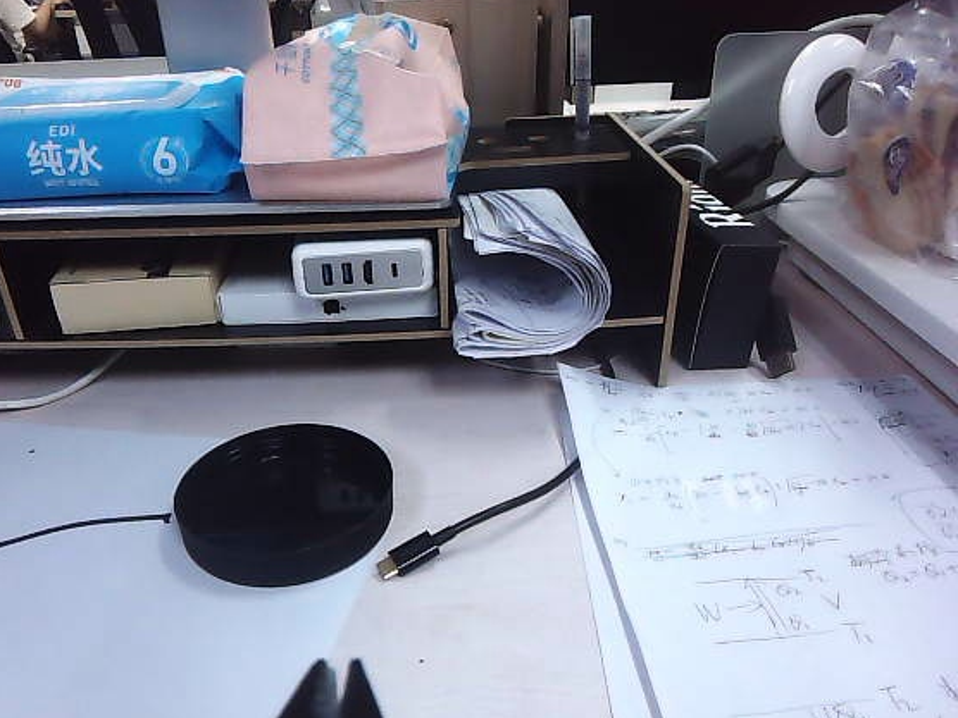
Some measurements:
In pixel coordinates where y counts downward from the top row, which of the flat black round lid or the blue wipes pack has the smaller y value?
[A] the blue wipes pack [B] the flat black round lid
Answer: [A] the blue wipes pack
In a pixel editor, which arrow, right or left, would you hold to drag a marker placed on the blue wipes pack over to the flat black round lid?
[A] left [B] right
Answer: [B] right
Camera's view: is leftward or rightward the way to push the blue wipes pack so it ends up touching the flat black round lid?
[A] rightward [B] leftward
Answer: [A] rightward
